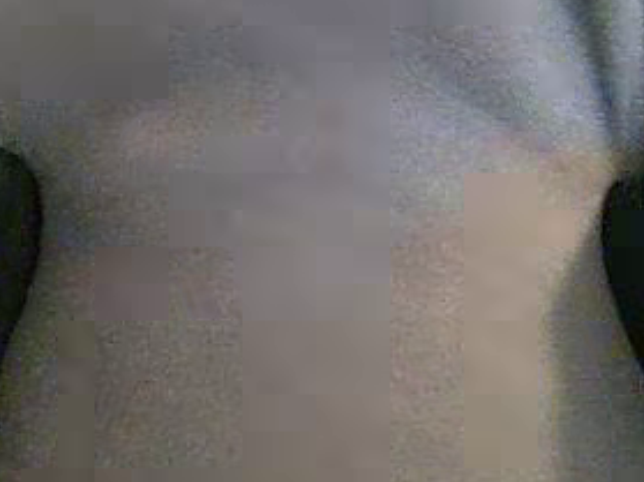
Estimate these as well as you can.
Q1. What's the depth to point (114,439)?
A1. 3.4 inches, roughly.

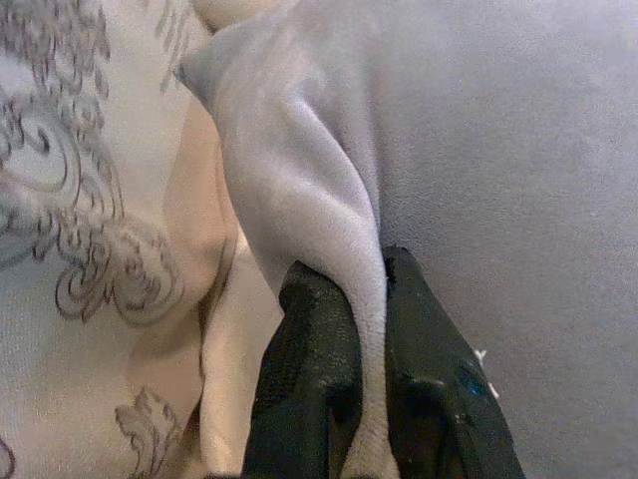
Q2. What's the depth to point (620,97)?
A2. 3.9 inches, roughly.

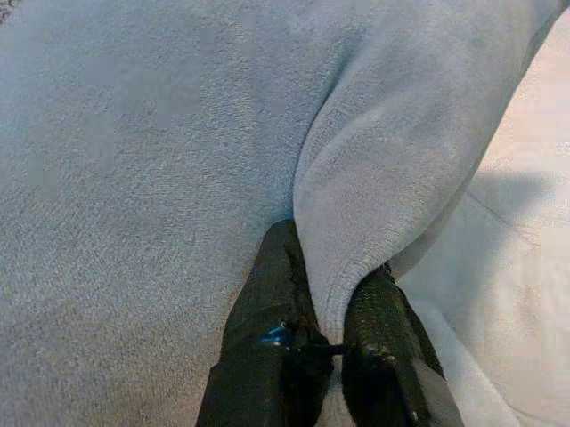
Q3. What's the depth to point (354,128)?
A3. 3.5 inches, roughly.

